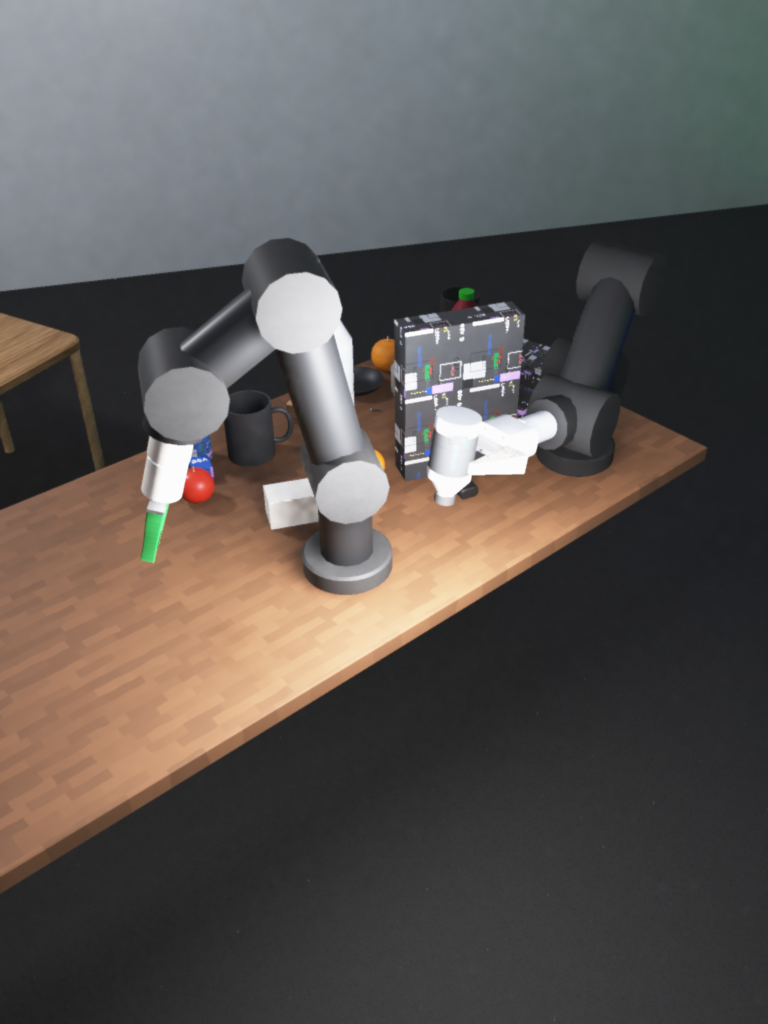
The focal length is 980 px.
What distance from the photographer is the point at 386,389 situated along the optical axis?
1960 mm

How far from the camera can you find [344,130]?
386.5 centimetres

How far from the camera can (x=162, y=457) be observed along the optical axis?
4.229 ft

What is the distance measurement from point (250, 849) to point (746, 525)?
156.0cm

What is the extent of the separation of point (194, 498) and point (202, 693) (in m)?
0.42

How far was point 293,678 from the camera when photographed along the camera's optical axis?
52.32 inches

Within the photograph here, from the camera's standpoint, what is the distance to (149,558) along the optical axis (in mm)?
1380

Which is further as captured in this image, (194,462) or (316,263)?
(194,462)

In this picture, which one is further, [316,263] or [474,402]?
[474,402]

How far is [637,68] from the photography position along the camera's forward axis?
13.212 ft

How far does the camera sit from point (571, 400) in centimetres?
149.5

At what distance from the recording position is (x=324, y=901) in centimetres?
174.3

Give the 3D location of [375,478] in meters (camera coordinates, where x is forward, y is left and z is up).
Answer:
(1.360, 0.012, 0.047)

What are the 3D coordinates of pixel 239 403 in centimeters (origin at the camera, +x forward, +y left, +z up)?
(175.7, 26.0, 19.5)

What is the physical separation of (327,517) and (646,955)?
3.121 ft

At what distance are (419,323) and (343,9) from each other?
258.2 centimetres

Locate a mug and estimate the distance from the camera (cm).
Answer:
(252,429), 169.9 cm

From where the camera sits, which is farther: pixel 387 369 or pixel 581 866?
pixel 387 369
